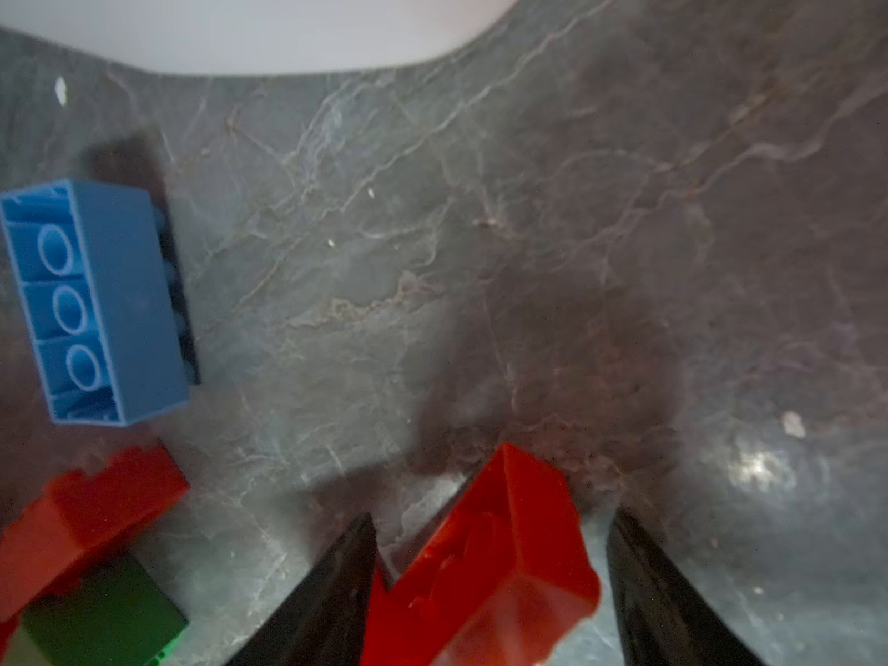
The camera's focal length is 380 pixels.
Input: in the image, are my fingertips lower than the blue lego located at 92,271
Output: yes
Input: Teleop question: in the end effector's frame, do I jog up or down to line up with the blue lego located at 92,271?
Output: up
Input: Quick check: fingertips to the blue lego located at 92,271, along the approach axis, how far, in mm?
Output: 35mm
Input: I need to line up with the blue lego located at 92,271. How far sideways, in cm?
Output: left: 10.5cm
